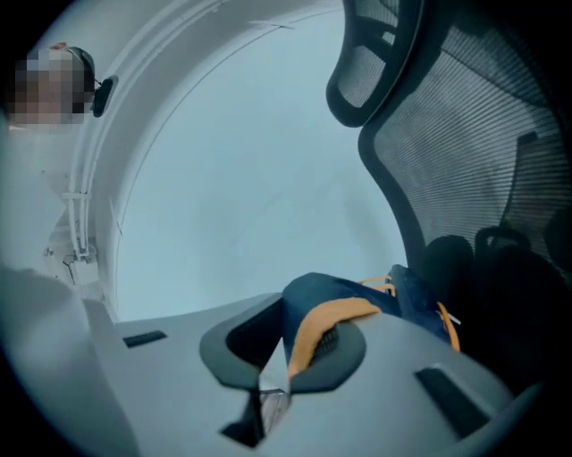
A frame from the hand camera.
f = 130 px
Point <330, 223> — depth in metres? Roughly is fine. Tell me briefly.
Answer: Depth: 0.49 metres.
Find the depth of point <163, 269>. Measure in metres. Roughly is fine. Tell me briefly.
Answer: 0.74 metres.
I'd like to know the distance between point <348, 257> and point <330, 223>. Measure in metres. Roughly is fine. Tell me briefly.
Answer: Around 0.15 metres, point to point.
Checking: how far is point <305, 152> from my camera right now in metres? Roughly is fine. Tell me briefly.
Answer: Close to 0.49 metres.
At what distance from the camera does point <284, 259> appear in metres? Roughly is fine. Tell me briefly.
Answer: It's 0.54 metres away.
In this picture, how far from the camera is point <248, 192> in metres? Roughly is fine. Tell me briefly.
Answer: Approximately 0.55 metres.
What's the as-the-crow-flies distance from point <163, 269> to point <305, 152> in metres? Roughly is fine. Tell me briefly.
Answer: Just about 1.15 metres.
